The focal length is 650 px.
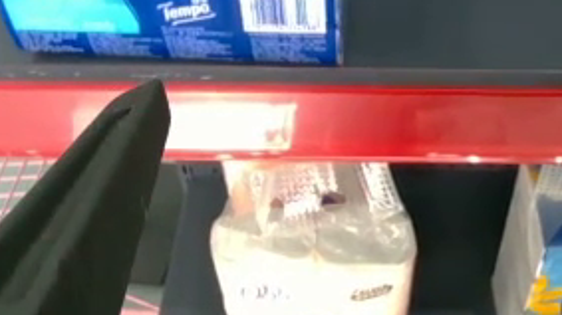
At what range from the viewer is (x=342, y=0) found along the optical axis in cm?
30.9

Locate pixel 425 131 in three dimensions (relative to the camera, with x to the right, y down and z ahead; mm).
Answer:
(77, -13, 331)

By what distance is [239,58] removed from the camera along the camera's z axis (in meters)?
0.34

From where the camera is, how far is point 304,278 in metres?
0.55

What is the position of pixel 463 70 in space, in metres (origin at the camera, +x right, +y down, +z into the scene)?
(0.096, -0.046, 0.328)

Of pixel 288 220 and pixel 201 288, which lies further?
pixel 201 288

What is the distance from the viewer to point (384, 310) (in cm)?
58.3

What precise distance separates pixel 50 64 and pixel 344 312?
35.1 cm

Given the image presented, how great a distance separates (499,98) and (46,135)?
0.769ft

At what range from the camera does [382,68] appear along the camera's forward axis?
0.34 meters

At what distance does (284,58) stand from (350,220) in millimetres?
244

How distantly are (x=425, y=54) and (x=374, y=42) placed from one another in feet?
0.10

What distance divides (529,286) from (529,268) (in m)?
0.02

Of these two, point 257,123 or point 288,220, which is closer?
point 257,123

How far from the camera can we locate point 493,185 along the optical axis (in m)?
0.81

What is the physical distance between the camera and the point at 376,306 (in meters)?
0.58

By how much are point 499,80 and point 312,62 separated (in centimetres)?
9.8

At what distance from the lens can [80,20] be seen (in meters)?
0.33

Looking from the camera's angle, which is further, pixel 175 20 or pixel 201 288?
pixel 201 288

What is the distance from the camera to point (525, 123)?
1.053 feet

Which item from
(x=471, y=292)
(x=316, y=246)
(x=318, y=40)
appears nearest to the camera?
(x=318, y=40)

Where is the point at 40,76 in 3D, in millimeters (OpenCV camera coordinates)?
(-119, -41, 341)

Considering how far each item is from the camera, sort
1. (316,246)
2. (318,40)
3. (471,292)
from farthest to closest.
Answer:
(471,292) → (316,246) → (318,40)
